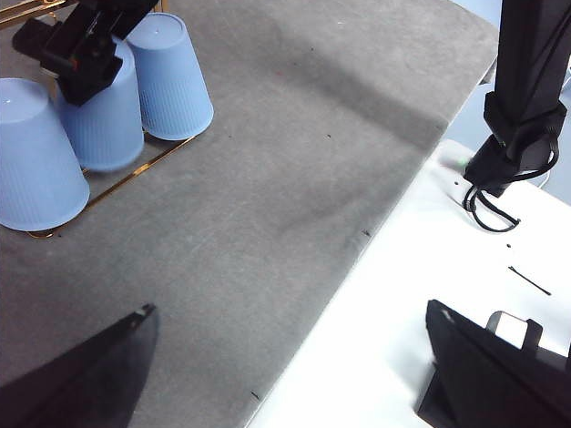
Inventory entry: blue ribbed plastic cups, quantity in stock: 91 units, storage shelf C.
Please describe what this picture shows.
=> A black robotic gripper is at one of three inverted blue cups lined up on a grey surface, with a white surface and other black equipment to the right.
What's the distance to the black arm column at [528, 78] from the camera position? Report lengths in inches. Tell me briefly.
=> 17 in from the camera.
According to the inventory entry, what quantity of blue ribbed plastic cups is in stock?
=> 91 units
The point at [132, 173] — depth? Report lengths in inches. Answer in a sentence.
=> It's roughly 19 in from the lens.
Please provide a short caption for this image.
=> Robotic gripper at a row of blue cups
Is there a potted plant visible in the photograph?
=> No, there is not.
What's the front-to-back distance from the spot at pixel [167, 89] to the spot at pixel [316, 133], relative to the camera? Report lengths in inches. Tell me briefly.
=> Close to 6 in.
